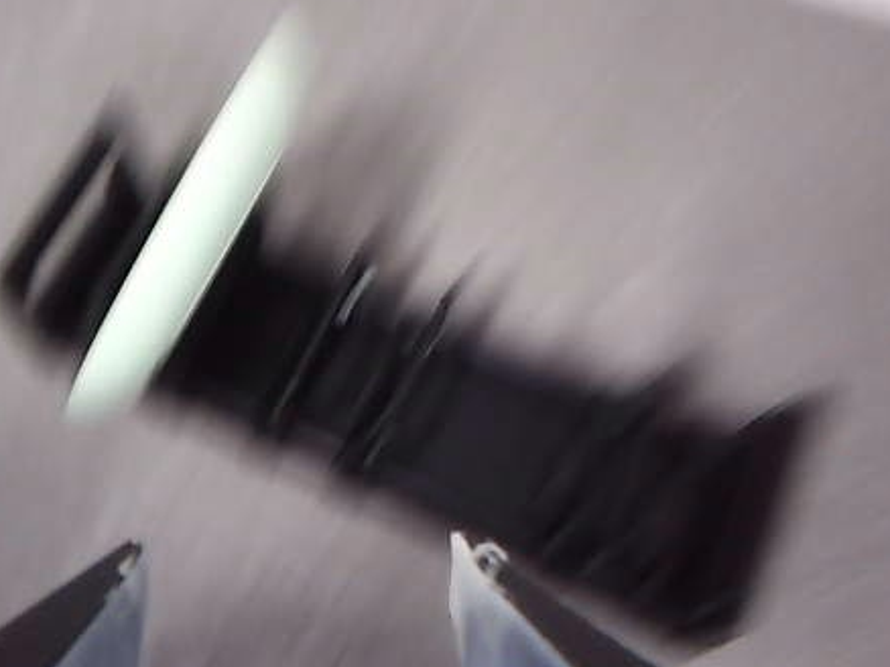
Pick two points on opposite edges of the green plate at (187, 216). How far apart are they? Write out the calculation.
Real size ≈ 3.2 cm
Edge pixels: (165, 205), (234, 244)
Size in pixels = √((234 - 165)² + (244 - 205)²) = 79 px
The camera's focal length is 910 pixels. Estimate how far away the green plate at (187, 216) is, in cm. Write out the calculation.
Depth = focal length × real size / size in pixels = 910 × 3.2 / 79 = 36.9 cm
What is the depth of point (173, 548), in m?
0.500
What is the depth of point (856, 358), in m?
0.516
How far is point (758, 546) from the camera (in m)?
0.408
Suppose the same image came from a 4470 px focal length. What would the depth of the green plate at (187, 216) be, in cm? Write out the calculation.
Depth = focal length × real size / size in pixels = 4470 × 3.2 / 79 = 181.1 cm
